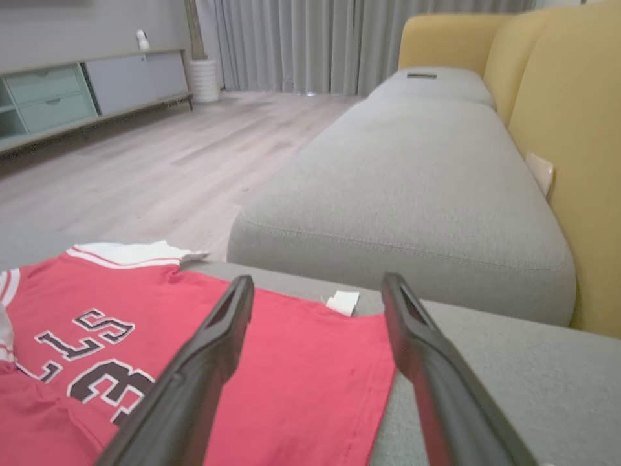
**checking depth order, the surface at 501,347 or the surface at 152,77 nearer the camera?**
The surface at 501,347 is the nearer one.

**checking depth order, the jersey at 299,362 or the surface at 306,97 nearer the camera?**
The jersey at 299,362 is the nearer one.

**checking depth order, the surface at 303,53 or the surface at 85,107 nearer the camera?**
The surface at 85,107 is the nearer one.

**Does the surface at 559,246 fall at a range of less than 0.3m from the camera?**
No.

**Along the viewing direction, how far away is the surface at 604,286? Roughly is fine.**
Looks like 0.4m.

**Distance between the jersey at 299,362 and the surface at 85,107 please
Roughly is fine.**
2.4m or so.

